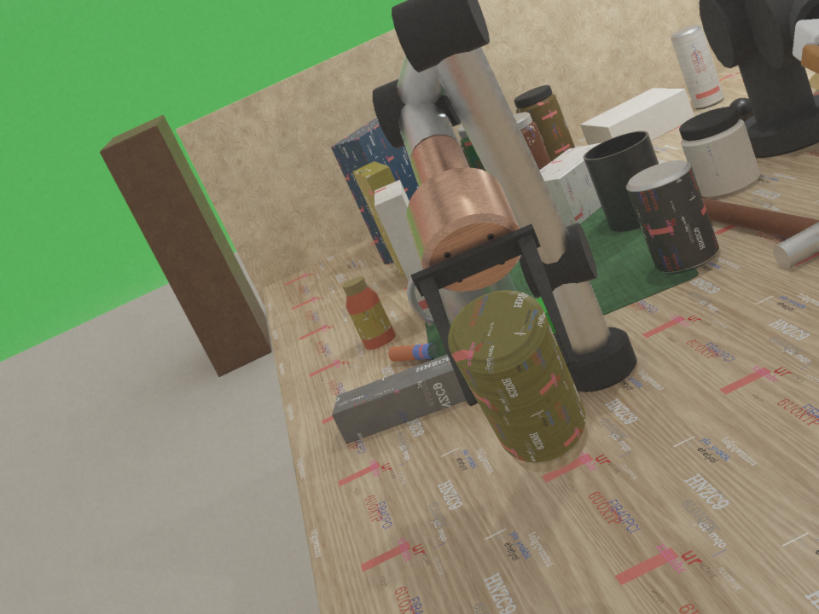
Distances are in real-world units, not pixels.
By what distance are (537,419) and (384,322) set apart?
2.319ft

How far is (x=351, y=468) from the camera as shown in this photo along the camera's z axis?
1.06 meters

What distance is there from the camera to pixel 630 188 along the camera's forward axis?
1.15 m

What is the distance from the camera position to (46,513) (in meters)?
3.34

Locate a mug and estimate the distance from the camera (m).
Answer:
(618, 175), 1.331 m

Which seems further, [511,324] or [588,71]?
[588,71]

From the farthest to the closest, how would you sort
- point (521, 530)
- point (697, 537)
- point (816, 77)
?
point (816, 77) > point (521, 530) > point (697, 537)

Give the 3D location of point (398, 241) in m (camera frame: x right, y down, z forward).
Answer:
(-0.013, -0.082, 1.306)

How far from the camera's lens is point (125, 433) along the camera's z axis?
147.43 inches

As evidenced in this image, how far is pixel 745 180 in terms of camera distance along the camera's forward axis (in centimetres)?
131.7

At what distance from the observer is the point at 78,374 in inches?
189.72

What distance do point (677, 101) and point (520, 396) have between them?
1215 millimetres

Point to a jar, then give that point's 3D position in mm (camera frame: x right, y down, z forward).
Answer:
(546, 118), at (234, -321, 1775)

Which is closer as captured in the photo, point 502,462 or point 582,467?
point 582,467

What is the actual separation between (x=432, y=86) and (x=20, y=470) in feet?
11.32

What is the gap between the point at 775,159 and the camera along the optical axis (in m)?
1.38

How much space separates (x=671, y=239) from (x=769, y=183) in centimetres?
24.7

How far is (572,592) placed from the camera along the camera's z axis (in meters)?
0.73

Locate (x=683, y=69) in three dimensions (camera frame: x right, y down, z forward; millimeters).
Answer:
(462, -400, 1752)
